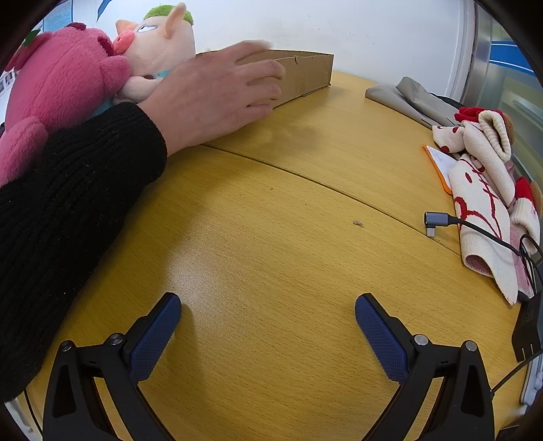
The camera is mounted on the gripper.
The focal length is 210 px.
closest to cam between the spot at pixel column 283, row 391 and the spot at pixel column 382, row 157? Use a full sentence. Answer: The spot at pixel column 283, row 391 and the spot at pixel column 382, row 157 differ in depth, and the closer of them is the spot at pixel column 283, row 391.
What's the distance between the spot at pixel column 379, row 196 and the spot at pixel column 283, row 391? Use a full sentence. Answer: The distance of the spot at pixel column 379, row 196 from the spot at pixel column 283, row 391 is about 0.174m.
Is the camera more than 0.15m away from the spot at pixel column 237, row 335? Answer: no
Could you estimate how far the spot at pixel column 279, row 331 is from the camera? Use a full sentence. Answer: Seen from the camera, the spot at pixel column 279, row 331 lies at a depth of 0.107m.
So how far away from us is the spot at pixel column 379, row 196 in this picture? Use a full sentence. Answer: The image puts the spot at pixel column 379, row 196 at a depth of 0.172m.
